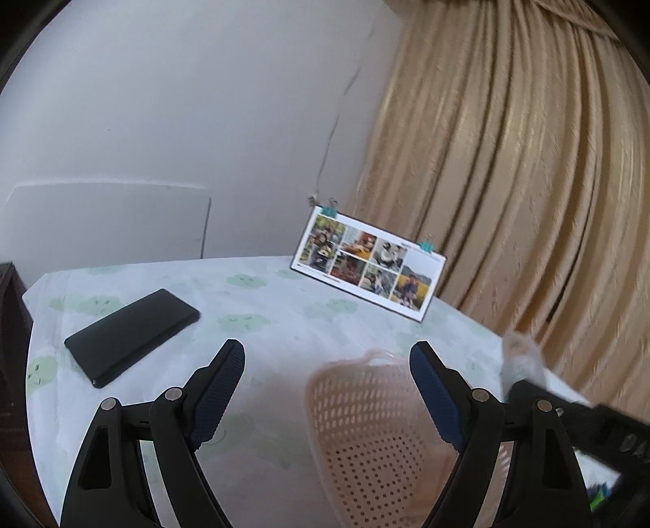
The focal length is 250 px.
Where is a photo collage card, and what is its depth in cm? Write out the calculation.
Pixel: (360, 259)
Endpoints: (303, 235), (434, 289)
Apparent size = sqrt((434 - 303)^2 + (289 - 235)^2) = 142 px
Actual size ≈ 29.1 cm
Distance from the camera = focal length * actual size / apparent size = 250 * 29.1 / 142 = 51.2 cm
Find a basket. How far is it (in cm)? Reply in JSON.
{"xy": [373, 435], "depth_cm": 18.4}
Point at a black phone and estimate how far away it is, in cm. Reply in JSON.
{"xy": [127, 332], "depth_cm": 19.6}
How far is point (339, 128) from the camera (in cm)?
99.7
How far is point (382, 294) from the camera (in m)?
0.486
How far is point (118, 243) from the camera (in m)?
0.605
